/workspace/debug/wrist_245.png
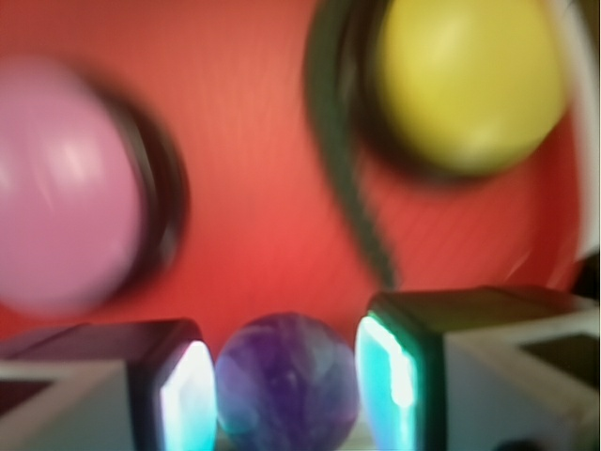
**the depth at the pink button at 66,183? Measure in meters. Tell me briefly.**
Measured from the camera, the pink button at 66,183 is 0.084 m away.

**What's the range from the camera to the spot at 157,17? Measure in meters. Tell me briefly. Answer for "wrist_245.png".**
From the lens, the spot at 157,17 is about 0.111 m away.

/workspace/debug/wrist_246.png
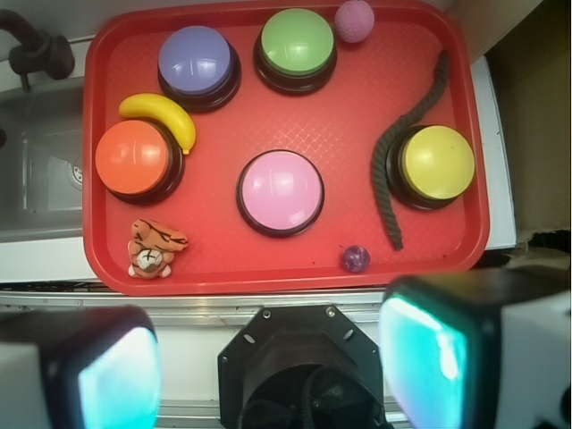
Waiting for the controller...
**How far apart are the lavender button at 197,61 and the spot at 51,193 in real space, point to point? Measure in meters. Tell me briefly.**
The lavender button at 197,61 and the spot at 51,193 are 0.214 m apart.

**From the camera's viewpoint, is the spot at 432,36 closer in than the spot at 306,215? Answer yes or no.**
No.

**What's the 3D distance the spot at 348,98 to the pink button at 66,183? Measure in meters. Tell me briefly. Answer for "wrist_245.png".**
The 3D distance between the spot at 348,98 and the pink button at 66,183 comes to 0.096 m.

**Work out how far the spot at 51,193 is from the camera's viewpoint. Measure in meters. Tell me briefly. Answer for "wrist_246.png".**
The camera is separated from the spot at 51,193 by 0.312 m.

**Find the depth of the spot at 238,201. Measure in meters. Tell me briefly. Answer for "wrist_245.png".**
Seen from the camera, the spot at 238,201 lies at a depth of 0.121 m.

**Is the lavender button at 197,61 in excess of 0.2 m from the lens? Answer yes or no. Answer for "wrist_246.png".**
Yes.

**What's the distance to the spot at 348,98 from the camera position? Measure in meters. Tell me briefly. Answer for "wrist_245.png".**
From where the picture was taken, the spot at 348,98 is about 0.112 m away.

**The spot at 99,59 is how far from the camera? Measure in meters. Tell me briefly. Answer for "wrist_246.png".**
The distance between the lens and the spot at 99,59 is 0.309 m.

